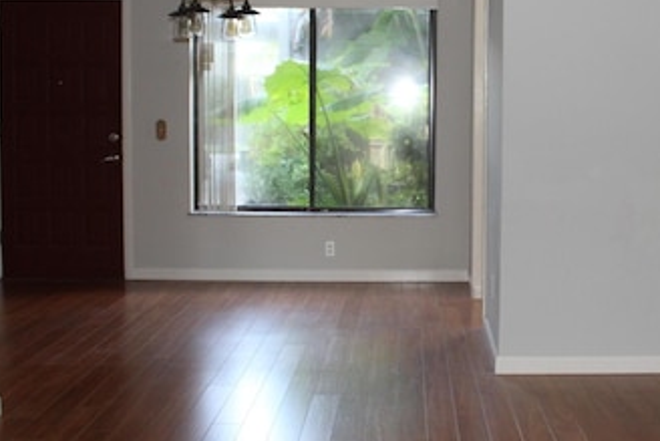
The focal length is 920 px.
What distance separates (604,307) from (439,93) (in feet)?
9.05

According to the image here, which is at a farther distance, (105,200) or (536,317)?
(105,200)

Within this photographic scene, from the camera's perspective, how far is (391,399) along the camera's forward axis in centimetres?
406

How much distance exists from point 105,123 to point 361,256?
2114 mm

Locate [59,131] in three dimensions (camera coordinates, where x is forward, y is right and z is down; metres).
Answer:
(7.03, -1.97, -0.66)

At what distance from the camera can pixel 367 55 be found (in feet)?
22.6

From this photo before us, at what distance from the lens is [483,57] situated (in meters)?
6.15

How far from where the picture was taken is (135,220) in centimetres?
702

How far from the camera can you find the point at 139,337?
531 cm

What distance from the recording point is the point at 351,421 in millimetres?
3798

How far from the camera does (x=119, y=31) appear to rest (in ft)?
22.6

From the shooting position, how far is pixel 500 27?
447 cm

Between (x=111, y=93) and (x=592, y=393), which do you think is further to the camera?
(x=111, y=93)

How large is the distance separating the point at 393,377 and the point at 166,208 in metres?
3.12

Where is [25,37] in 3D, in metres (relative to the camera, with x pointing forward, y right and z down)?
(7.02, -2.22, -1.35)

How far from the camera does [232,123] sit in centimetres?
701

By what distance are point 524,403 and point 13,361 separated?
2.59 metres

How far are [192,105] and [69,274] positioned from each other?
1548mm

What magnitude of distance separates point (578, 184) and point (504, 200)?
1.21 feet

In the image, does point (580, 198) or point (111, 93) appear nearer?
point (580, 198)

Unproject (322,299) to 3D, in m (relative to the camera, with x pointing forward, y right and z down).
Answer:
(6.28, -0.04, 0.53)
